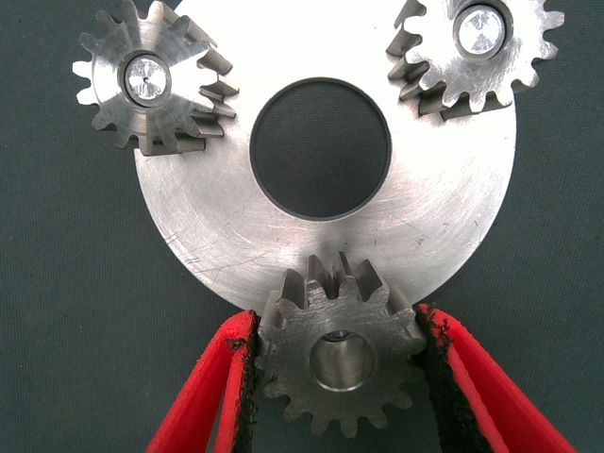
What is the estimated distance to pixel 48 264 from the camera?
0.15m

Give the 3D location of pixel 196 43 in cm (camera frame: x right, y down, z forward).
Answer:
(-3.1, -4.9, 10.0)

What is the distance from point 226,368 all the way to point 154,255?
0.274 ft

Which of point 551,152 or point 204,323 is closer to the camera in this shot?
point 551,152

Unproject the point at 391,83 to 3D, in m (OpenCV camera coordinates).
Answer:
(0.029, -0.047, 0.124)

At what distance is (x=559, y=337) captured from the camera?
0.15 meters

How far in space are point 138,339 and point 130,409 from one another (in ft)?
0.12

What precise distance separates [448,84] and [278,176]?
0.07 meters

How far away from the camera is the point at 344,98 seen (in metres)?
0.13

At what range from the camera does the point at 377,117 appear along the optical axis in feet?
0.43

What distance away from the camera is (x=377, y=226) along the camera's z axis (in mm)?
135

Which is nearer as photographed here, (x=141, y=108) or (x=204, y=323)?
(x=141, y=108)

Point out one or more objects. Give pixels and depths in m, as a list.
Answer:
- round metal plate (227, 237): 0.138 m
- smaller gear (340, 359): 0.095 m

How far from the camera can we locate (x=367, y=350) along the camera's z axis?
8.9 centimetres

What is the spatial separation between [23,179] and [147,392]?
10.5cm

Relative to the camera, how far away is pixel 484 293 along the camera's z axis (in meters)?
0.14

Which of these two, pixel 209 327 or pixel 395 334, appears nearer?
pixel 395 334

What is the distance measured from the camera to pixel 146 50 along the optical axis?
0.326 feet
